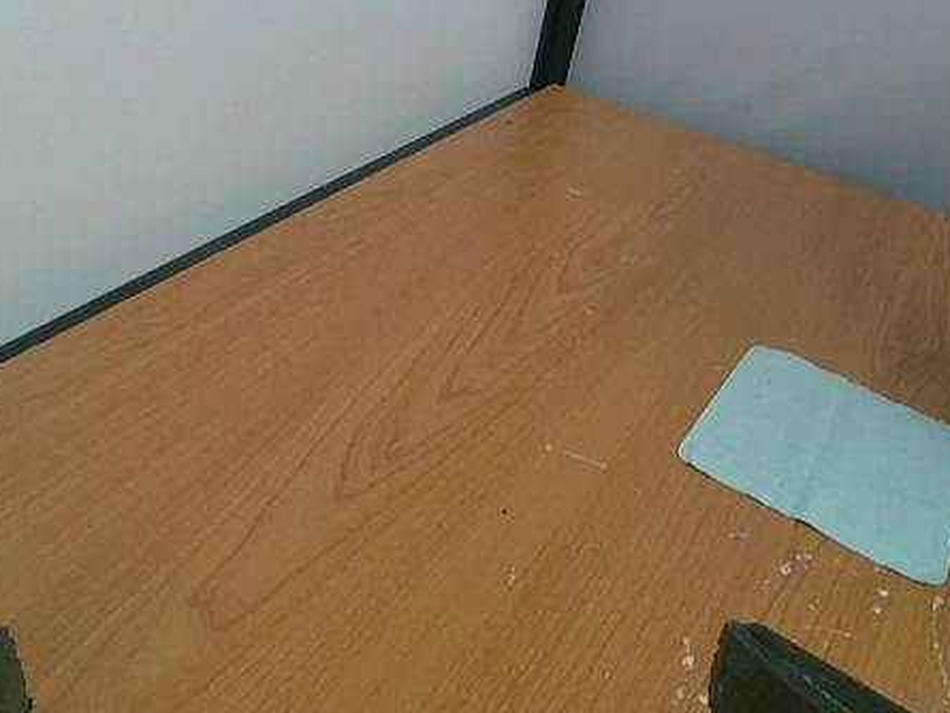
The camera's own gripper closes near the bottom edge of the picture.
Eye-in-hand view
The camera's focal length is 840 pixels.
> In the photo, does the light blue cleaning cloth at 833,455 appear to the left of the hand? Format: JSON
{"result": false}
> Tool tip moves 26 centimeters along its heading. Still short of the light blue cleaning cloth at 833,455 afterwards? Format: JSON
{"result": true}
